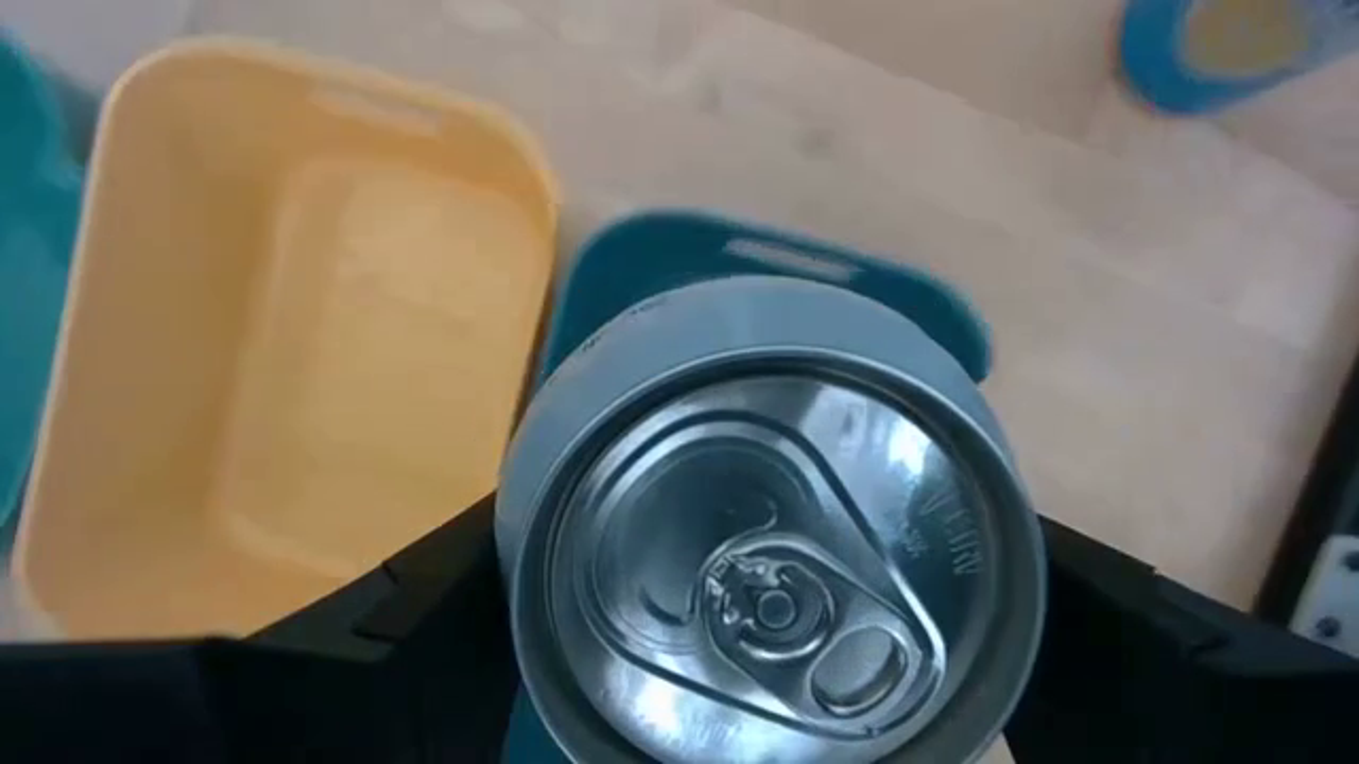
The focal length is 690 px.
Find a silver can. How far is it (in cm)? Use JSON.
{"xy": [767, 523], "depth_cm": 8.0}
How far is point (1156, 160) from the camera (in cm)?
30.3
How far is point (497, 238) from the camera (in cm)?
29.3
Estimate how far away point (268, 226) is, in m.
0.287
